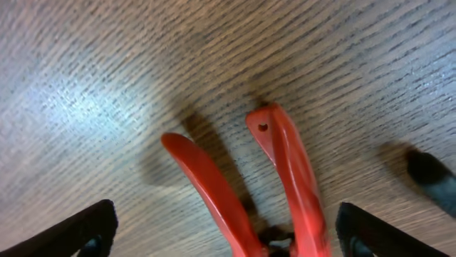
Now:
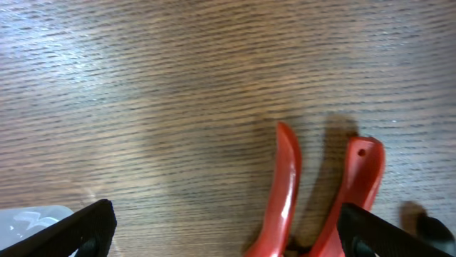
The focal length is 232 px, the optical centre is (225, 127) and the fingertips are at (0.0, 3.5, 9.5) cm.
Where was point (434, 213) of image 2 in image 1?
[425, 146]
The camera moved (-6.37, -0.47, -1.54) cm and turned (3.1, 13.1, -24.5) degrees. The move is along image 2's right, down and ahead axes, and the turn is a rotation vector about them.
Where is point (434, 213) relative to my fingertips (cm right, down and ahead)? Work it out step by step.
Same point in image 1: (425, 146)
Lens distortion: small
With the camera's turn undone = (425, 146) rotated by (-3.1, -13.1, 24.5) degrees = (326, 216)
Shift in x = 326 - 434 = -108 px
Pixels from centre = 326 - 225 = 101 px
Depth = (focal length * move right - pixels from centre * move ahead) / shift = (232 * (-6.37) - 101 * (-1.54)) / (-108) = (-1477.84 - (-155.54)) / (-108) = -1322.3 / (-108) = 12.2 cm
Right of the camera = (x - centre x) * depth / focal length = (434 - 225) * 12.2 / 232 = 11.0 cm
Down from the camera = (y - centre y) * depth / focal length = (213 - 127) * 12.2 / 232 = 4.5 cm
From the fingertips = (right, down, depth) - fingertips = (11.0, 4.5, 12.2) - (0.0, 3.5, 9.5) = (11.0, 1.0, 2.7) cm
Would the fingertips close on that exact spot? no
